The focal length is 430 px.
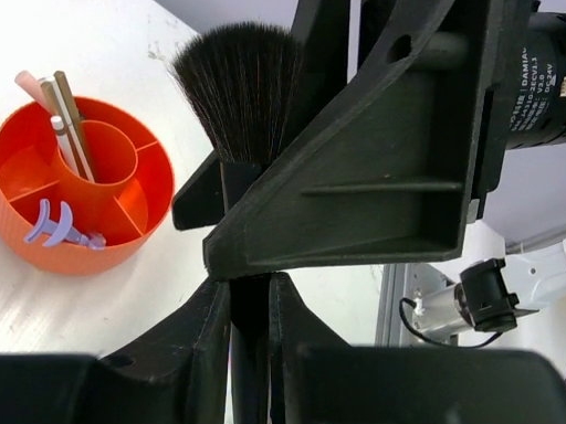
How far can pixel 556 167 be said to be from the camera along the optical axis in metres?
0.763

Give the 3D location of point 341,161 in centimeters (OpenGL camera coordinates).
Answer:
(1.7, 1.4, -12.7)

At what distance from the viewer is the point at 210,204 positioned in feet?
0.532

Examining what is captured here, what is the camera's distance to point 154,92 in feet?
1.829

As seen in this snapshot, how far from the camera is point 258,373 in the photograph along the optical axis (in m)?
0.137

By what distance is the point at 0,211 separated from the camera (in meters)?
0.320

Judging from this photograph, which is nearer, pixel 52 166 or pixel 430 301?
pixel 52 166

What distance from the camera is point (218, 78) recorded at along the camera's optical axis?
120 mm

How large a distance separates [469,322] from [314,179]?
1.756 feet

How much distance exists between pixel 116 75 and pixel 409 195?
0.495 meters

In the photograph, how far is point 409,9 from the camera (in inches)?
4.76

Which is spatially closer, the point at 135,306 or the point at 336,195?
the point at 336,195

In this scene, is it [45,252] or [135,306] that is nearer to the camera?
[45,252]

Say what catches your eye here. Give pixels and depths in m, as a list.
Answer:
- black powder brush (241, 86): 0.121 m
- orange cup (19, 201): 0.310 m

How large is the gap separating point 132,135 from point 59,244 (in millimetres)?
141

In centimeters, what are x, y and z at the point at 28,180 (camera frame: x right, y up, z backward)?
(-23.8, 3.0, -39.4)

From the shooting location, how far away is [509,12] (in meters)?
0.121

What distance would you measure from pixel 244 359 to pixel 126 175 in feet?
0.908
